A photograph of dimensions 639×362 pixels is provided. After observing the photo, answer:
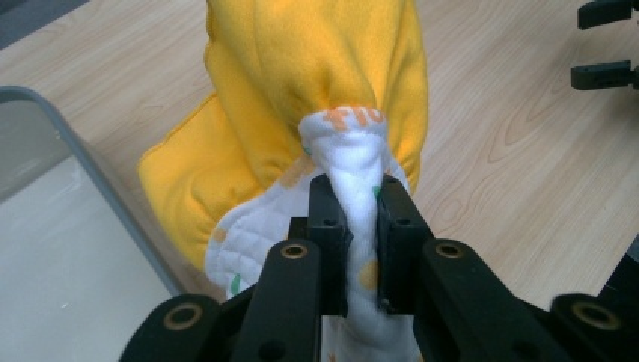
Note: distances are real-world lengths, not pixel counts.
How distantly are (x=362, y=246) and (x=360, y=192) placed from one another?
1.4 centimetres

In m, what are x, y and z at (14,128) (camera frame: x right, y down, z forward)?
(-0.244, -0.042, 0.260)

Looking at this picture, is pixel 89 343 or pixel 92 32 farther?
pixel 92 32

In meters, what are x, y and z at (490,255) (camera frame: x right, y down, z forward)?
(0.148, 0.064, 0.281)

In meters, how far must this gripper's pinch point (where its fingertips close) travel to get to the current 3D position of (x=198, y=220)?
0.079

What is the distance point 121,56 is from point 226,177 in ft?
0.991

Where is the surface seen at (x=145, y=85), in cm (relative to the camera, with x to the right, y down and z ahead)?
(-18.5, -10.2, 34.5)

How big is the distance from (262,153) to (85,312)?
24.5 cm

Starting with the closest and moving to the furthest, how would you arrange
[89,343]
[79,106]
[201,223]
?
1. [201,223]
2. [89,343]
3. [79,106]

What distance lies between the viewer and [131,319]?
0.262 metres

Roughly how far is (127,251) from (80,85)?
196mm

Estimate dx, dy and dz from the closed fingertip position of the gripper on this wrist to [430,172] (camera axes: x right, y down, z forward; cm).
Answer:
(9.5, -1.6, 19.6)

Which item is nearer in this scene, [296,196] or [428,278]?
[428,278]

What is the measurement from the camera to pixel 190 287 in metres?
0.249

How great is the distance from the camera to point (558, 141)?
0.323 meters

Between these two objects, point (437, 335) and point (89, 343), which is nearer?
point (437, 335)

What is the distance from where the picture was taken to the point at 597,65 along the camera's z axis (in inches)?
10.81

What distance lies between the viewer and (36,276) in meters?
0.274

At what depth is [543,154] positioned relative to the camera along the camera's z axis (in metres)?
0.318

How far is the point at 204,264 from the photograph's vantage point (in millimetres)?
163

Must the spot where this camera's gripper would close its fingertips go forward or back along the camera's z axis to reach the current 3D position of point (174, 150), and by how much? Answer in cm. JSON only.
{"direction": "forward", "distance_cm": 6.2}

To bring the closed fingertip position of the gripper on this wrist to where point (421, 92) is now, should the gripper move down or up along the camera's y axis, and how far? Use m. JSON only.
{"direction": "up", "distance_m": 0.041}

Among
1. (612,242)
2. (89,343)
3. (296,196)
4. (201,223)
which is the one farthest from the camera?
(612,242)

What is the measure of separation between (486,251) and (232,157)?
0.770 feet

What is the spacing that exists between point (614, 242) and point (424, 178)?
17.2 centimetres

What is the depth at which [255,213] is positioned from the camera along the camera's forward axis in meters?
0.134

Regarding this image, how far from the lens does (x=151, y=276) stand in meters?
0.275
